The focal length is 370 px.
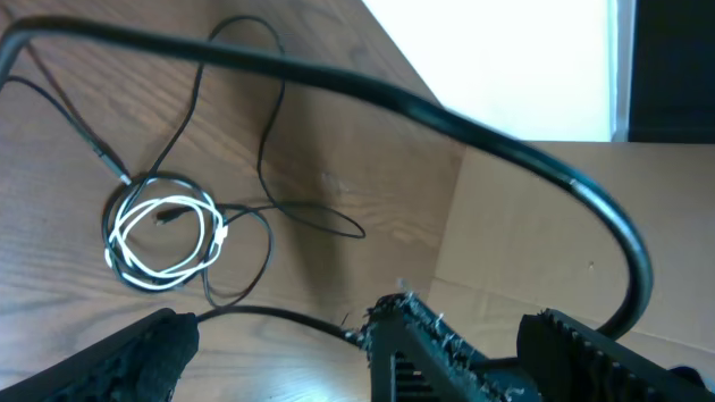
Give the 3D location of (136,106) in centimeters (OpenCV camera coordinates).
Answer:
(-22.5, -9.7, 37.5)

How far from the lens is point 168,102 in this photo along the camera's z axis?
0.400 metres

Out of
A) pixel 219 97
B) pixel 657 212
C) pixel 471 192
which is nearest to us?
pixel 219 97

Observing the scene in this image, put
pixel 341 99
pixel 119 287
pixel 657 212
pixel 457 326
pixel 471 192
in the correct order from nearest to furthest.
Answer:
pixel 119 287
pixel 341 99
pixel 657 212
pixel 457 326
pixel 471 192

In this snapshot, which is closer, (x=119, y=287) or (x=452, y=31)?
(x=119, y=287)

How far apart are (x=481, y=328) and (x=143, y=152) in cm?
83.4

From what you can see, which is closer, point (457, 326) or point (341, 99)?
point (341, 99)

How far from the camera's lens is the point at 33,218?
0.323 metres

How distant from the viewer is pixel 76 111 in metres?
0.337

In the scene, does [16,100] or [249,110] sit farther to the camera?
[249,110]

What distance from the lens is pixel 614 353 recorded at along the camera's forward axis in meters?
0.070

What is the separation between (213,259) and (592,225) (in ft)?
2.655

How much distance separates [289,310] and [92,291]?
28.7 centimetres

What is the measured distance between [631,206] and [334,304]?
68.1 cm

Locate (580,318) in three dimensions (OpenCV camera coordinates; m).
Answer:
(0.490, 0.258, 0.800)

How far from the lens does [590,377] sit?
0.232ft

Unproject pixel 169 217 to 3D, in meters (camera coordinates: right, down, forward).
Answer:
(-0.212, 0.018, 0.416)

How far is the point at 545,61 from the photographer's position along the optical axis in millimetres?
660

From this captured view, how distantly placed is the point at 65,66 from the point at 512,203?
914 mm

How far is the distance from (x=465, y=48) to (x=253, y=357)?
64.1cm

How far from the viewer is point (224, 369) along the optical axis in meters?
0.505

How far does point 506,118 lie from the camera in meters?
0.893

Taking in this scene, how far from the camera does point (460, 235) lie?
39.49 inches
